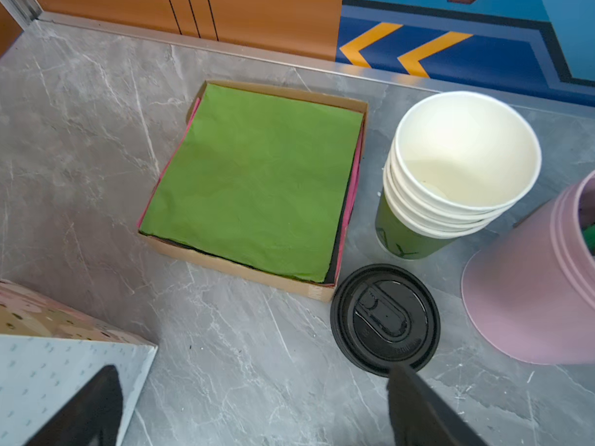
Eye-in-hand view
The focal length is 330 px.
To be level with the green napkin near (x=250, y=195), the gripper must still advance 0.261 m.
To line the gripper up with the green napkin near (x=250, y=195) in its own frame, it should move 0.008 m to the left and 0.073 m down.
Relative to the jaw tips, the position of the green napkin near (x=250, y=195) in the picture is higher.
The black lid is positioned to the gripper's right.
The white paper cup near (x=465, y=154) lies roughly 0.259 m from the fingertips.
